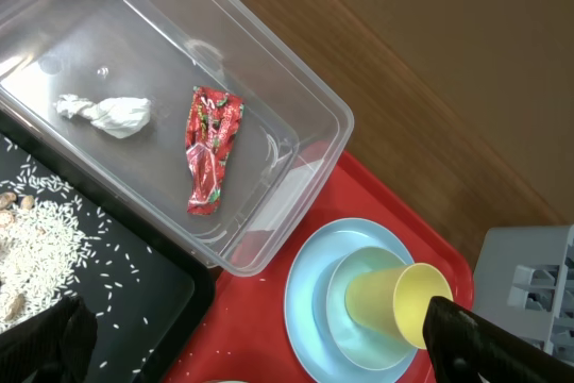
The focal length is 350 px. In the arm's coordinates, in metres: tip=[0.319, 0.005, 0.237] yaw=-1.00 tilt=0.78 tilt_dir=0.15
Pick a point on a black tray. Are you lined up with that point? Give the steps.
Black tray: at (170, 297)
Where the gripper would land if it went straight down: (158, 287)
Offset right in the image ≈ 0.011 m
Offset up in the image ≈ -0.008 m
Image right, in the arm's axes = (cos(yaw), sin(yaw)) = (cos(-1.00), sin(-1.00)) = (0.540, -0.841)
Image up, in the arm's axes = (-sin(yaw), cos(yaw)) = (0.841, 0.540)
Move = offset right × image right + offset up × image up = 0.011 × (0.540, -0.841) + (-0.008) × (0.841, 0.540) = (-0.001, -0.014) m
Goal = tip + move = (0.319, 0.005) + (-0.001, -0.014) = (0.318, -0.009) m
Length of the move = √((-0.001)² + (-0.014)²) = 0.014 m
Lined up (within 0.02 m)? 0.014 < 0.02, so yes
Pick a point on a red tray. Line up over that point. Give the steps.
Red tray: at (239, 350)
Where the gripper would land if it went straight down: (158, 287)
Offset right in the image ≈ 0.081 m
Offset up in the image ≈ -0.059 m
Image right, in the arm's axes = (cos(yaw), sin(yaw)) = (cos(-1.00), sin(-1.00)) = (0.540, -0.841)
Image up, in the arm's axes = (-sin(yaw), cos(yaw)) = (0.841, 0.540)
Move = offset right × image right + offset up × image up = 0.081 × (0.540, -0.841) + (-0.059) × (0.841, 0.540) = (-0.006, -0.100) m
Goal = tip + move = (0.319, 0.005) + (-0.006, -0.100) = (0.313, -0.095) m
Length of the move = √((-0.006)² + (-0.100)²) = 0.100 m
Lined up already (within 0.02 m)? 0.100 ≥ 0.02, so no
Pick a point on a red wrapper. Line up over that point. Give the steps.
Red wrapper: at (215, 115)
Where the gripper would land if it went straight down: (158, 287)
Offset right in the image ≈ 0.042 m
Offset up in the image ≈ 0.173 m
Image right, in the arm's axes = (cos(yaw), sin(yaw)) = (cos(-1.00), sin(-1.00)) = (0.540, -0.841)
Image up, in the arm's axes = (-sin(yaw), cos(yaw)) = (0.841, 0.540)
Move = offset right × image right + offset up × image up = 0.042 × (0.540, -0.841) + 0.173 × (0.841, 0.540) = (0.168, 0.058) m
Goal = tip + move = (0.319, 0.005) + (0.168, 0.058) = (0.487, 0.063) m
Length of the move = √(0.168² + 0.058²) = 0.178 m
Lined up already (within 0.02 m)? 0.178 ≥ 0.02, so no
